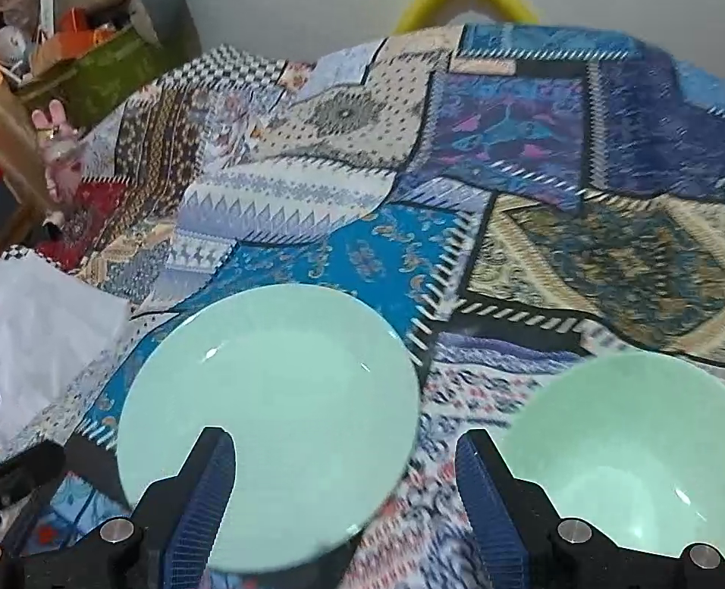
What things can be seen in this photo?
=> A plate, a bowl, patchwork fabric, a white cloth or paper, a pink toy and gripper fingers.
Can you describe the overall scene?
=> Two pale green dishes, one flat and one deeper, rest on a colourful patchwork-patterned cloth. Something white and sheet-like lies at the left, with a small pink toy and some clutter behind it. Dark gripper fingers reach in from the bottom edge.
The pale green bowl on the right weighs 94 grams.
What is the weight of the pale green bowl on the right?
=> 94 grams.
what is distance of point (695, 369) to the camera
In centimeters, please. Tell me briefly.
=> Estimated at 18.0cm.
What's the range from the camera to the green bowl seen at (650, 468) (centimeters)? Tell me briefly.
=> It's about 19.1cm away.
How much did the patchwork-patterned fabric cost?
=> Can't tell from the photo.
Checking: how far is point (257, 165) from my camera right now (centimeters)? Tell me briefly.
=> Approximately 50.3cm.
